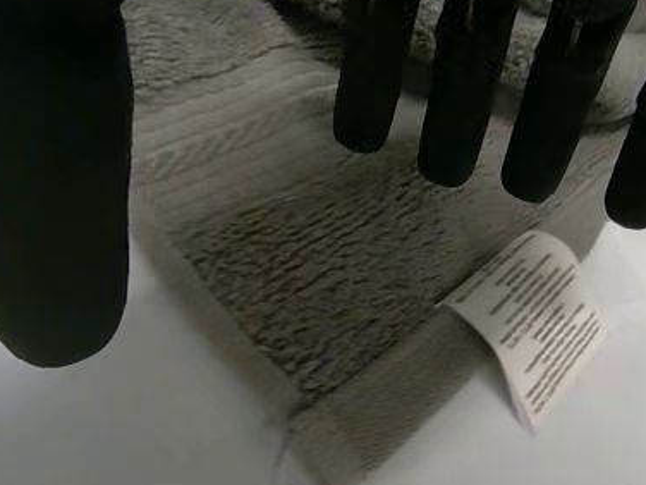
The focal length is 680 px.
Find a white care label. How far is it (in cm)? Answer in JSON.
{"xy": [533, 324], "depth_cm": 17.7}
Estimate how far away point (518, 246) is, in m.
0.186
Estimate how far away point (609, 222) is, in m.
0.233
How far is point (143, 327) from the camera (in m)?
0.135
